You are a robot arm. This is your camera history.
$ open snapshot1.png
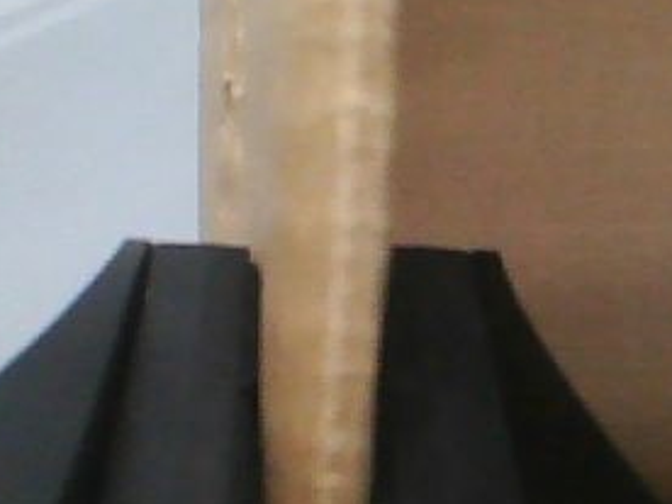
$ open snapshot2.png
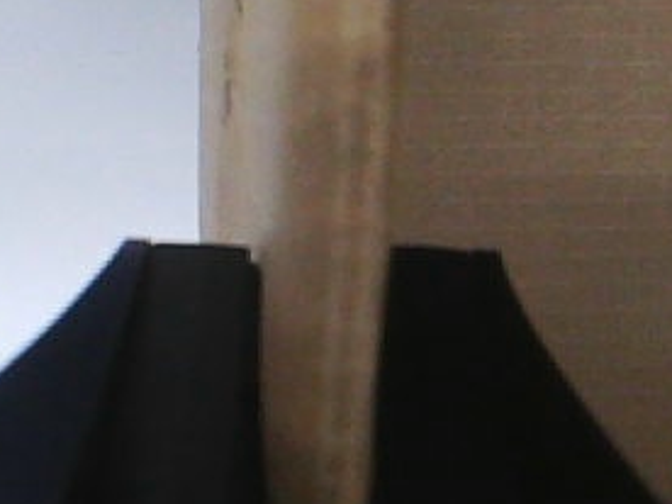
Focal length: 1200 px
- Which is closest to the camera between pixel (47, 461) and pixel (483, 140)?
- pixel (47, 461)
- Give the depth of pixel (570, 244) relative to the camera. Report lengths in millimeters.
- 338mm
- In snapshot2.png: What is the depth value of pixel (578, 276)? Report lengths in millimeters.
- 339mm
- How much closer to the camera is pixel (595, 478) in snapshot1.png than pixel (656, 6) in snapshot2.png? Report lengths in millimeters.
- 248mm
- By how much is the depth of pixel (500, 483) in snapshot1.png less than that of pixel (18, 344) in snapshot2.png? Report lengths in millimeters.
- 445mm
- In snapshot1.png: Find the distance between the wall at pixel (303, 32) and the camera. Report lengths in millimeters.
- 92mm
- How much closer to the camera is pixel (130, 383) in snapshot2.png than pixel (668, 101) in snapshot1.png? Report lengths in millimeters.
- 254mm
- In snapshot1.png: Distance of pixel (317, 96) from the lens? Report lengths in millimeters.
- 91mm
